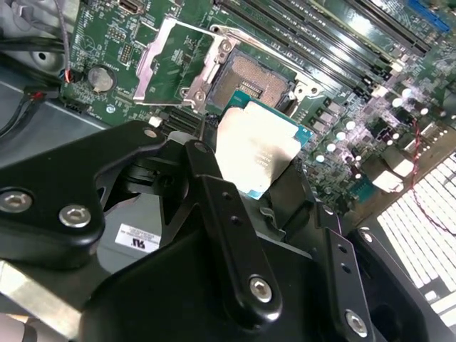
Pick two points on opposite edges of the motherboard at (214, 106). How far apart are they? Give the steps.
Real size ≈ 32.9 cm
Opposite edges: (70, 106), (446, 106)
Size in the image = 446 − 70 = 376 px
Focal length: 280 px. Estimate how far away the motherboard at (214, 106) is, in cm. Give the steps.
Depth = focal length × real size ÷ size in the image = 280 × 32.9 ÷ 376 = 24.5 cm
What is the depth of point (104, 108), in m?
0.252
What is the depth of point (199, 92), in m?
0.233
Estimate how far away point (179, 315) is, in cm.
5.5
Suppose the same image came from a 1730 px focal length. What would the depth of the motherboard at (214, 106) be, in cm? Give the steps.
Depth = focal length × real size ÷ size in the image = 1730 × 32.9 ÷ 376 = 151.4 cm
